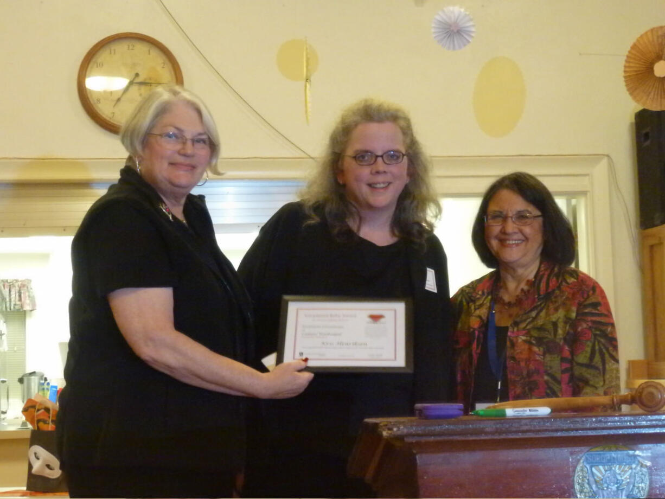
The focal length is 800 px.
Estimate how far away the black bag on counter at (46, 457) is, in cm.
287.1
